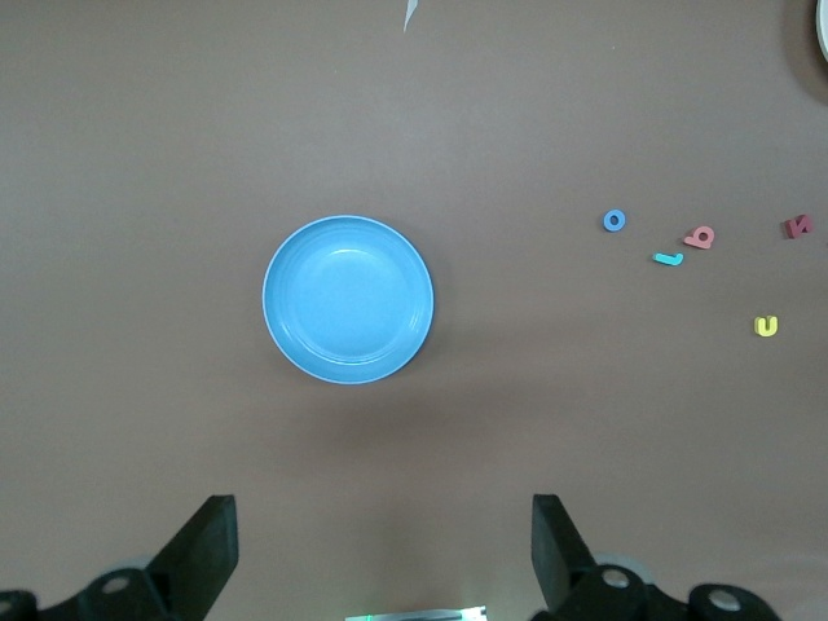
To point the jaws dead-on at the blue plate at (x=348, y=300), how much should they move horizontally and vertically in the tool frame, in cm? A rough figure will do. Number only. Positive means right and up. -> -7, 4
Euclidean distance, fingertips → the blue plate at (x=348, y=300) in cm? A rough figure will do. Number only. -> 44
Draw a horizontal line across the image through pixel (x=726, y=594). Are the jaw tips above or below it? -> above
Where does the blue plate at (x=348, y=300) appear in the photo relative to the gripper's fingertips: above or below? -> above
